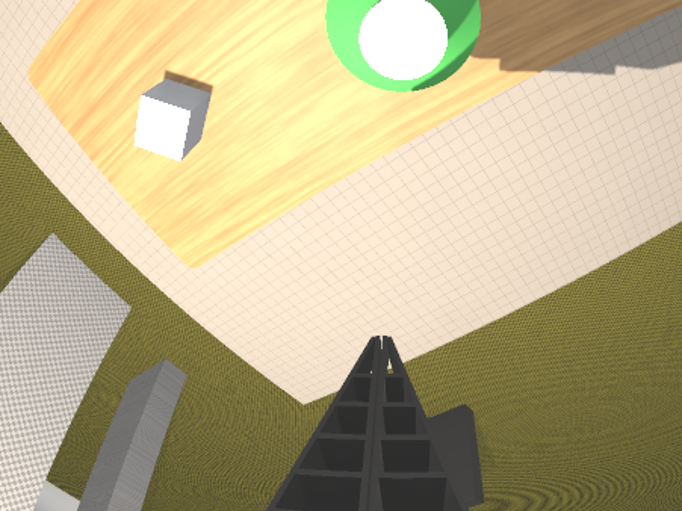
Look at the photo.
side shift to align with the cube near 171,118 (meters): 0.16 to the left
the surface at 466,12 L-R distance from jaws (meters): 0.03 to the right
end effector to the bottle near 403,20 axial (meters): 0.06
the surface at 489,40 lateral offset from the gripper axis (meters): 0.07 to the right
